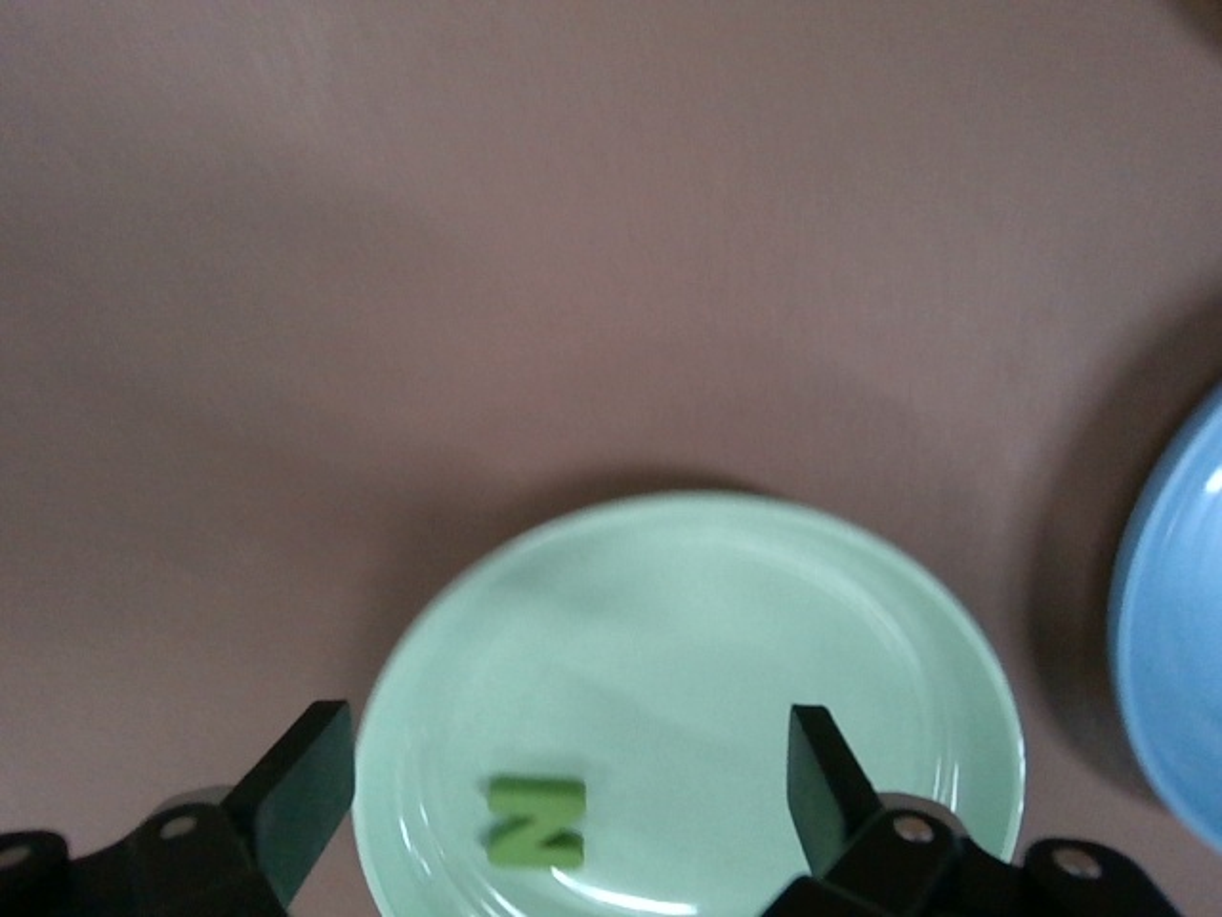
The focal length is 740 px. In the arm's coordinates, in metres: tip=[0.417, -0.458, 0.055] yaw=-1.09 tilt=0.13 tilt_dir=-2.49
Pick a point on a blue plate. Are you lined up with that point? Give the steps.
Blue plate: pixel (1169, 564)
Going straight down, the gripper lands at: (578, 628)
Error right in the picture ≈ 0.177 m
Error up in the picture ≈ 0.016 m
Picture right, in the arm's axes = (cos(yaw), sin(yaw)) = (cos(-1.09), sin(-1.09)) = (0.462, -0.887)
Picture up, in the arm's axes = (-sin(yaw), cos(yaw)) = (0.887, 0.462)
Move = error right × picture right + error up × picture up = 0.177 × (0.462, -0.887) + 0.016 × (0.887, 0.462) = (0.096, -0.150) m
New position = tip + move = (0.417, -0.458) + (0.096, -0.150) = (0.513, -0.608) m
Distance to move = √(0.096² + (-0.150)²) = 0.178 m
Lined up (within 0.02 m)? 0.178 ≥ 0.02, so no
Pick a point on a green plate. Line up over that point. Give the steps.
Green plate: pixel (631, 650)
Going straight down, the gripper lands at: (578, 628)
Error right in the picture ≈ 0.016 m
Error up in the picture ≈ -0.008 m
Picture right, in the arm's axes = (cos(yaw), sin(yaw)) = (cos(-1.09), sin(-1.09)) = (0.462, -0.887)
Picture up, in the arm's axes = (-sin(yaw), cos(yaw)) = (0.887, 0.462)
Move = error right × picture right + error up × picture up = 0.016 × (0.462, -0.887) + (-0.008) × (0.887, 0.462) = (0.000, -0.018) m
New position = tip + move = (0.417, -0.458) + (0.000, -0.018) = (0.417, -0.476) m
Distance to move = √(0.000² + (-0.018)²) = 0.018 m
Lined up before the move (within 0.02 m)? 0.018 < 0.02, so yes
